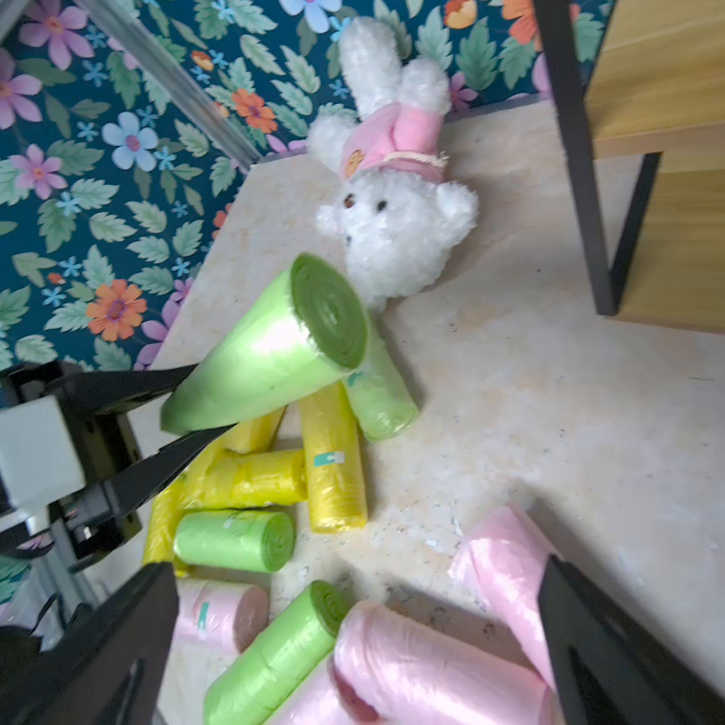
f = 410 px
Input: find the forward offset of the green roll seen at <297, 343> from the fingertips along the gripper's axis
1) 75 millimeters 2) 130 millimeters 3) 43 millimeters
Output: 1
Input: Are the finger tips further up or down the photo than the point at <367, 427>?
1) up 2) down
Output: 2
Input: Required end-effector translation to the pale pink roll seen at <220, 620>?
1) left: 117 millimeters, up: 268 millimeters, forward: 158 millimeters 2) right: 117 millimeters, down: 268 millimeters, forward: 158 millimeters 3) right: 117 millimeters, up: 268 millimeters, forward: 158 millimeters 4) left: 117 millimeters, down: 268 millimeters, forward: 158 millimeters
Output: 4
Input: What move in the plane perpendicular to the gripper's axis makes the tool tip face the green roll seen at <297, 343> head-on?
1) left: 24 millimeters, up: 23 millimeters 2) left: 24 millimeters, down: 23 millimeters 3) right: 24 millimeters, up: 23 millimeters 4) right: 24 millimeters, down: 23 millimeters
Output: 1
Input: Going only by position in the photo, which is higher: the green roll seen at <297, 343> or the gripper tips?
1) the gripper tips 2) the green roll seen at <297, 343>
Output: 2
